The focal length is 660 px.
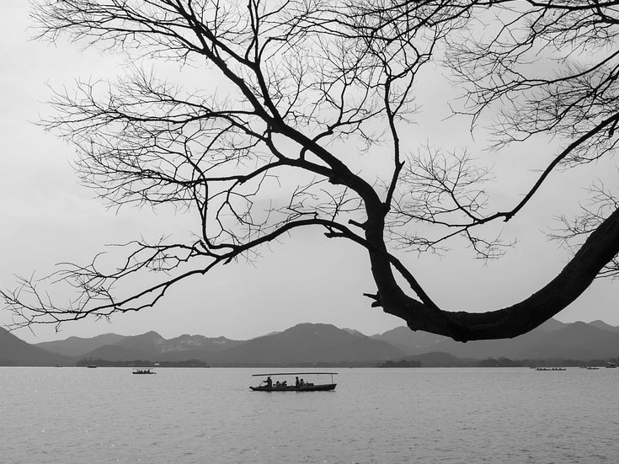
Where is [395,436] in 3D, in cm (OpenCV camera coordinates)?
(774, 1848, 5939)

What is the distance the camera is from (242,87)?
4936mm

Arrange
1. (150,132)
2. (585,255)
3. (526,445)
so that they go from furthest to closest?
(526,445)
(150,132)
(585,255)

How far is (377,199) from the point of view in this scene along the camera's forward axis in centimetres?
498

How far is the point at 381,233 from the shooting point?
495 centimetres

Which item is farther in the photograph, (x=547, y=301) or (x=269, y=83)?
(x=269, y=83)

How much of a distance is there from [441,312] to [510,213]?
1095 millimetres

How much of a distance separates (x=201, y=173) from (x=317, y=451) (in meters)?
48.4

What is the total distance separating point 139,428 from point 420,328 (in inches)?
2815

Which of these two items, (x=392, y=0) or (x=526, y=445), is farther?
(x=526, y=445)

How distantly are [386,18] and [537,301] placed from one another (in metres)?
2.29

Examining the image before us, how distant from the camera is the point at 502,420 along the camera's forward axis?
76549 millimetres

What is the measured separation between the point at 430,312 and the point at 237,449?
5110 centimetres

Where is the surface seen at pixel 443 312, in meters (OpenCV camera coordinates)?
(0.95, 0.57, 4.68)

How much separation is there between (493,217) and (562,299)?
1.05m

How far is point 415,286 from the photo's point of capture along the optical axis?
4546mm

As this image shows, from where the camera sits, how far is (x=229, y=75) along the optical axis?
5.03 metres

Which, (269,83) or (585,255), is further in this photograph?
(269,83)

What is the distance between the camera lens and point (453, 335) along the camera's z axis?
4.62 m

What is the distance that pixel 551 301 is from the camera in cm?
444

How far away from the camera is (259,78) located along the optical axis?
4.90m

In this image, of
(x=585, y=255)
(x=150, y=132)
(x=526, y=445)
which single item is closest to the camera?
(x=585, y=255)

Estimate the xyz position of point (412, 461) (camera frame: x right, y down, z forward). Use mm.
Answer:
(6834, 15324, 43862)
